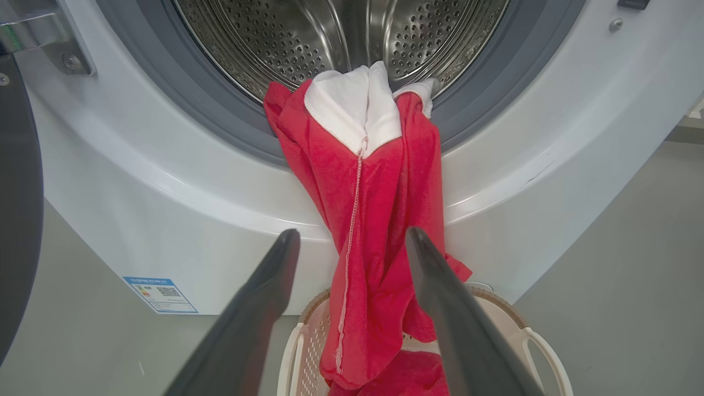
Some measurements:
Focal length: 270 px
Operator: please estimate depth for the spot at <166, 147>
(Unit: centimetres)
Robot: 25.5
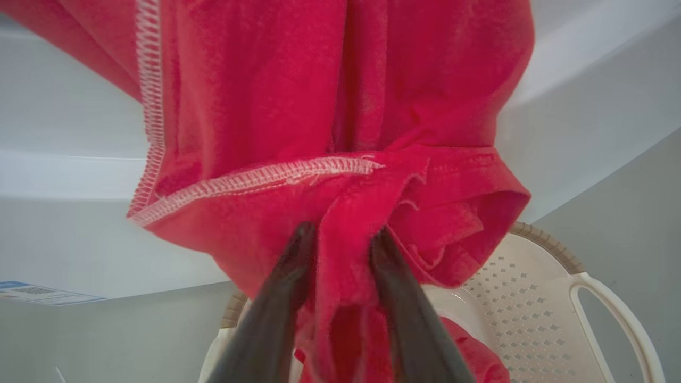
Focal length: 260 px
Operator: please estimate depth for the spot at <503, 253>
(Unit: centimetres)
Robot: 25.6
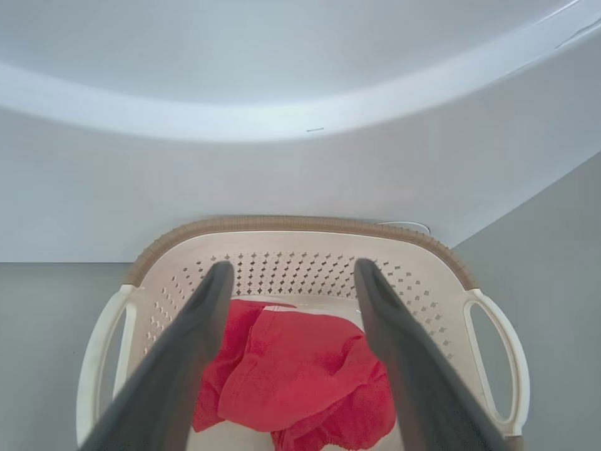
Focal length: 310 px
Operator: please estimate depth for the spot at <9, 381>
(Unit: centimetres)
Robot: 26.4
